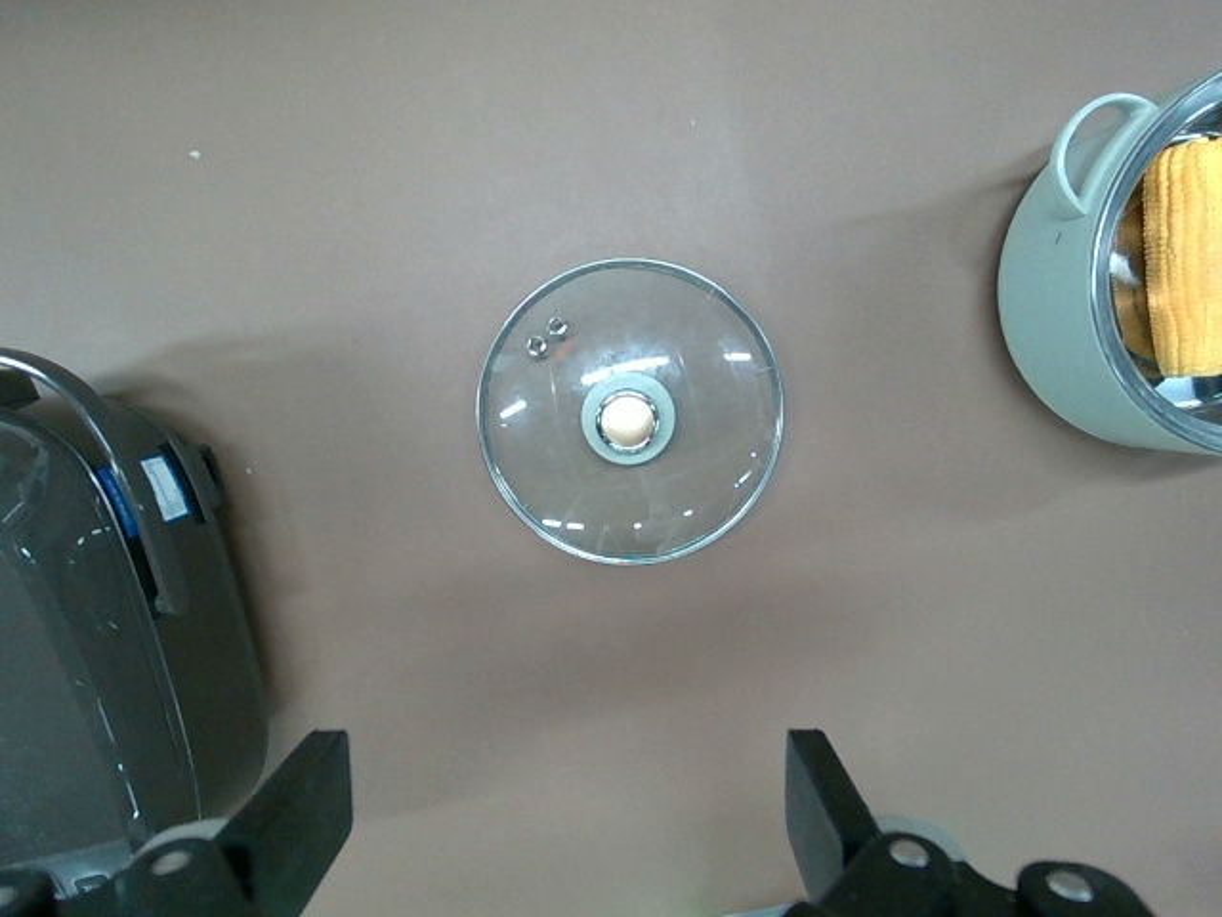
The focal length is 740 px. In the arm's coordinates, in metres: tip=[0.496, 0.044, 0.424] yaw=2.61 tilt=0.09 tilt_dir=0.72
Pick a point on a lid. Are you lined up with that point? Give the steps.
Lid: pixel (631, 400)
Going straight down, the gripper lands at: (618, 454)
Gap right in the picture ≈ 0.011 m
Gap up in the picture ≈ 0.042 m
Picture right, in the arm's axes = (cos(yaw), sin(yaw)) = (cos(2.61), sin(2.61)) = (-0.862, 0.507)
Picture up, in the arm's axes = (-sin(yaw), cos(yaw)) = (-0.507, -0.862)
Move = gap right × picture right + gap up × picture up = 0.011 × (-0.862, 0.507) + 0.042 × (-0.507, -0.862) = (-0.031, -0.031) m
New position = tip + move = (0.496, 0.044) + (-0.031, -0.031) = (0.465, 0.013) m
Length of the move = √((-0.031)² + (-0.031)²) = 0.044 m
Lined up (within 0.02 m)? 0.044 ≥ 0.02, so no
